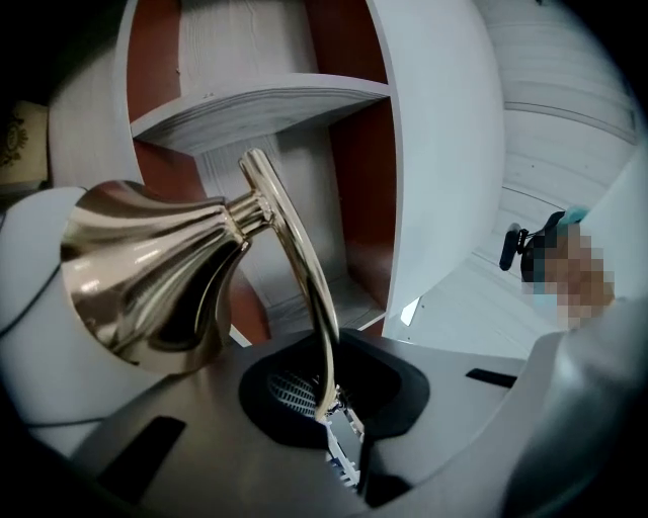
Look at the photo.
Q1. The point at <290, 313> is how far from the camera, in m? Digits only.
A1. 0.303

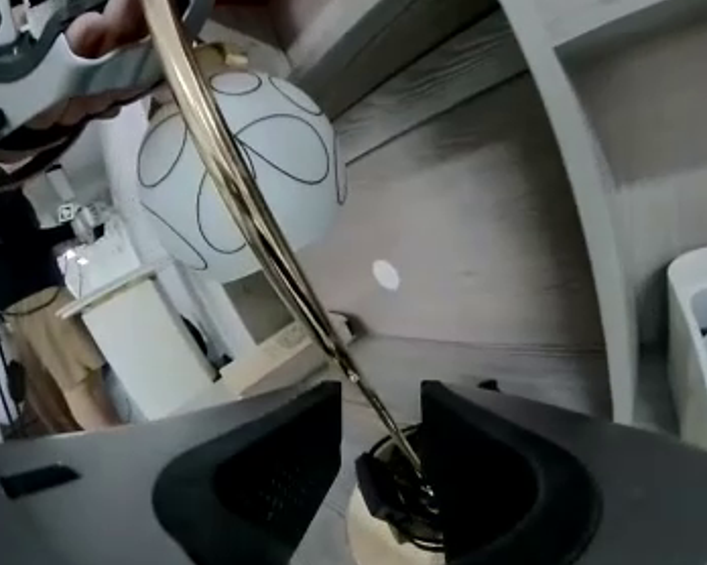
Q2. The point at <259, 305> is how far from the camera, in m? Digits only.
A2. 0.640

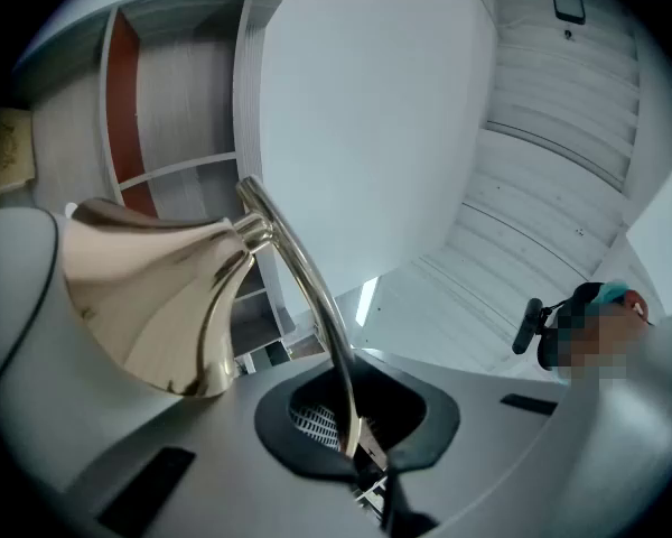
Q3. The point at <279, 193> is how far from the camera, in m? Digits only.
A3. 0.439

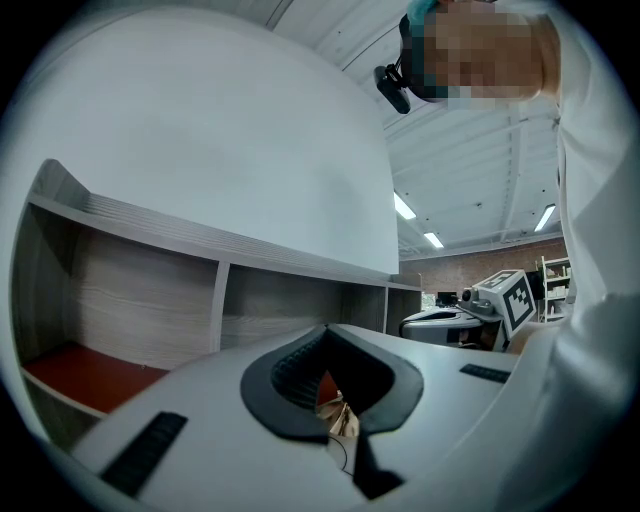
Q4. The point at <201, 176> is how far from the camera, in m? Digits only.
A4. 0.227

